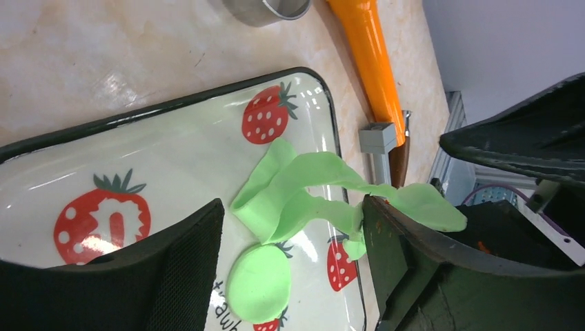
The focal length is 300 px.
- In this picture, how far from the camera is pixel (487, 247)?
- The camera sees pixel (487, 247) at a depth of 171 mm.
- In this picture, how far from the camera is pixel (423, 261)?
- The camera sees pixel (423, 261) at a depth of 82 mm.
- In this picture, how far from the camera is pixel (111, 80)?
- The camera sees pixel (111, 80) at a depth of 160 mm.
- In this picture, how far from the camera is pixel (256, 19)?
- The camera sees pixel (256, 19) at a depth of 222 mm.
